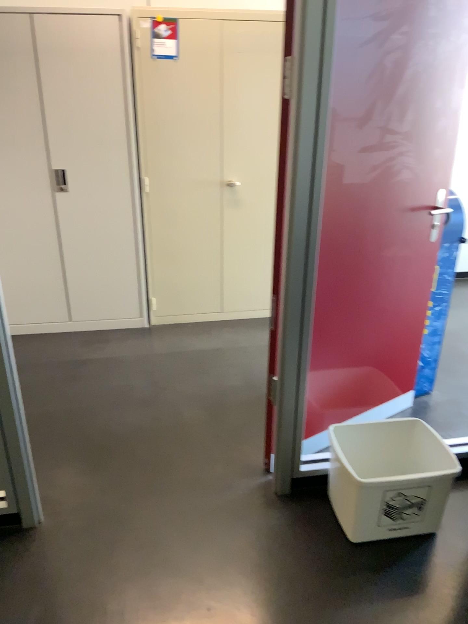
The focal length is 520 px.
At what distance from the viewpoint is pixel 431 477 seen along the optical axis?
5.99 feet

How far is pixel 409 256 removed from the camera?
236 centimetres

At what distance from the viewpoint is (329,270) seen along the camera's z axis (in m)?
2.07

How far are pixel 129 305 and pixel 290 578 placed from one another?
2152 millimetres

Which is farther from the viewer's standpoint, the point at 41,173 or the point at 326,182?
the point at 41,173

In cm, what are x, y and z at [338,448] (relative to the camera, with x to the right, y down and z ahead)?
(43, 58, 209)

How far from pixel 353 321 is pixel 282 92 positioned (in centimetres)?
107

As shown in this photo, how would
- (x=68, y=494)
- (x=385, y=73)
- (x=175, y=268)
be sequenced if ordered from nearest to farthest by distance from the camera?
(x=385, y=73)
(x=68, y=494)
(x=175, y=268)

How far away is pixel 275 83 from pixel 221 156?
536 mm

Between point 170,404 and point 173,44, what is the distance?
200 cm

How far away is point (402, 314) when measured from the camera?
2461mm

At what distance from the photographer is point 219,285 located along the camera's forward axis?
11.8 ft

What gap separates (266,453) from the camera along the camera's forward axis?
220cm

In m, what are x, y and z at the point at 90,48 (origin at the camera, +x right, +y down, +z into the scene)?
(-0.78, -1.40, 2.85)

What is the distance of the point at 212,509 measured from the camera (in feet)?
6.68

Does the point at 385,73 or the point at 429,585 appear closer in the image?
the point at 429,585

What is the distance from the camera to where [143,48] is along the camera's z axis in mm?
2908

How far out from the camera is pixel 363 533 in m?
1.88

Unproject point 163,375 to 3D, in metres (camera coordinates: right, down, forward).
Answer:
(-0.40, 0.40, 2.97)

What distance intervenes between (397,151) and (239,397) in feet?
4.76

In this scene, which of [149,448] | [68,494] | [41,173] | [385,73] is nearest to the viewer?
[385,73]

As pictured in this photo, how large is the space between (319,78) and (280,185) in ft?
1.23

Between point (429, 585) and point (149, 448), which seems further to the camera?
point (149, 448)
